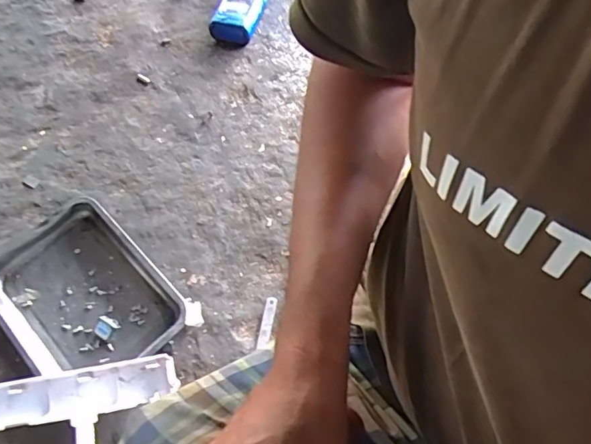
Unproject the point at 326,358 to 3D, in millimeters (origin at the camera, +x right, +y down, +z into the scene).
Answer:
(19, 85, 324)

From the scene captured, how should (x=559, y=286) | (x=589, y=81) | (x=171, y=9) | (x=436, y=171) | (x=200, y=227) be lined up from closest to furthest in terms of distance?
(x=589, y=81) < (x=559, y=286) < (x=436, y=171) < (x=200, y=227) < (x=171, y=9)

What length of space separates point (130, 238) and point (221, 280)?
0.626 feet

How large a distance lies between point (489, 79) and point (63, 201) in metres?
1.000

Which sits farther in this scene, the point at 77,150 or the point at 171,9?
the point at 171,9

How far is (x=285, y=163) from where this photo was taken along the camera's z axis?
3.667 feet

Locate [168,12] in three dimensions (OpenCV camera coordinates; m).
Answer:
(-0.334, -0.549, 1.348)

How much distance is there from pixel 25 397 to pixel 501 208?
83.5 centimetres

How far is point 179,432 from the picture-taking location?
15.48 inches

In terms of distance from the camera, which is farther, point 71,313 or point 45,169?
point 45,169

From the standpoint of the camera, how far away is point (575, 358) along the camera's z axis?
22.3 centimetres

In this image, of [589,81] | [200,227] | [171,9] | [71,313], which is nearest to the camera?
[589,81]

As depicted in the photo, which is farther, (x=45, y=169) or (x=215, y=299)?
(x=45, y=169)

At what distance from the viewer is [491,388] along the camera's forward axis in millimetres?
270

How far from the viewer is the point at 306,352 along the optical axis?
32.7 centimetres

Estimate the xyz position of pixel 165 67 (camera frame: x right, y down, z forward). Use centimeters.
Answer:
(-31.1, -36.9, 123.2)

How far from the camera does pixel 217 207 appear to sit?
1049mm

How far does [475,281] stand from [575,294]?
0.040 meters

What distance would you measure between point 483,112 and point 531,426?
0.164m

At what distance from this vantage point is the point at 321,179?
0.378 metres

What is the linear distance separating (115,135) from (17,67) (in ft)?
1.088

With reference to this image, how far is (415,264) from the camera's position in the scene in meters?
0.352

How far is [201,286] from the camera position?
3.184 feet
